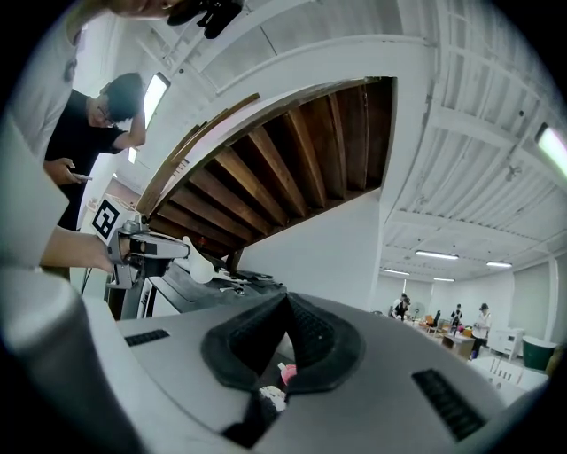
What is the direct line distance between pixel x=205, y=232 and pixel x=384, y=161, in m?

Somewhere around 2.203 m.

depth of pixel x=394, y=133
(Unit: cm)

Pixel x=394, y=133 sits about 74.0 cm away.

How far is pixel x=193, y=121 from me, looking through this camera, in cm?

Looks like 113.4 cm.

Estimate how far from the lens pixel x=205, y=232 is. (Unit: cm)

145.7 cm, roughly.

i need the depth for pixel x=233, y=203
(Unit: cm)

The depth is 124.5 cm.

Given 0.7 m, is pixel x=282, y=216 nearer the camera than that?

No

